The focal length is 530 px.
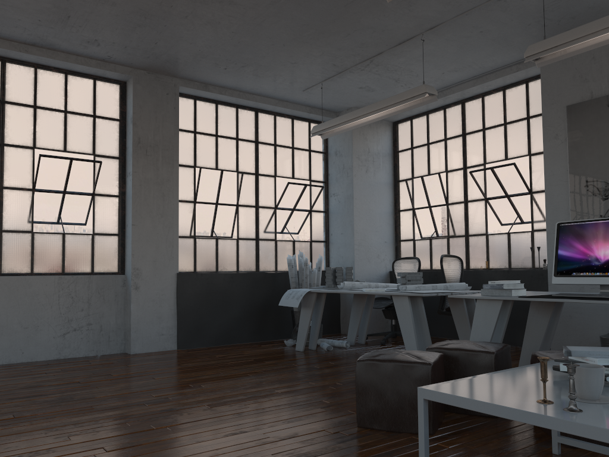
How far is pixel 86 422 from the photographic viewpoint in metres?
3.18

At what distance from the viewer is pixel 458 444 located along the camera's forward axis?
2.70m

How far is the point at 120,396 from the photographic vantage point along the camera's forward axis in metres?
3.87

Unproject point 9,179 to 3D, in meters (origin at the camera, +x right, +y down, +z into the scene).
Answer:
(-3.07, -0.67, 5.50)

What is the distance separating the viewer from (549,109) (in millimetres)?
5749

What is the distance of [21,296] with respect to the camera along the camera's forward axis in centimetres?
544

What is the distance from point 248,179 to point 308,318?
2.31 metres

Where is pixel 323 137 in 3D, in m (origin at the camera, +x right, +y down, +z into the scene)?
(0.24, -1.34, 6.66)

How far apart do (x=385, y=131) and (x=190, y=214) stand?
325 cm

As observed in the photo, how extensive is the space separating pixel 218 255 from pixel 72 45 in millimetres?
2920

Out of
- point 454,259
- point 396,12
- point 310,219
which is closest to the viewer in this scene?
point 396,12

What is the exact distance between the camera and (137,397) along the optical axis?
382 centimetres

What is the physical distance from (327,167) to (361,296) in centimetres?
247

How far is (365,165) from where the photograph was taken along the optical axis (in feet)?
25.2

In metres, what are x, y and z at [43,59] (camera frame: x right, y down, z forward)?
(-2.77, -1.94, 5.58)

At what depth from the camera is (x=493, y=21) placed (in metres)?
5.02

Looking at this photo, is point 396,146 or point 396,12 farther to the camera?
point 396,146

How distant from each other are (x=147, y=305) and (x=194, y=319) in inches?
23.7

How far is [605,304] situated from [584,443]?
3.29 meters

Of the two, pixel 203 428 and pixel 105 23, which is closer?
pixel 203 428

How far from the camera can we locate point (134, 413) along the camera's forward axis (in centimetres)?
338

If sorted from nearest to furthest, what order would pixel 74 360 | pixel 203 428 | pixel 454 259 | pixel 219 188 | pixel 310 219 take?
pixel 203 428 < pixel 74 360 < pixel 454 259 < pixel 219 188 < pixel 310 219

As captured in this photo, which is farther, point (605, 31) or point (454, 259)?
point (454, 259)
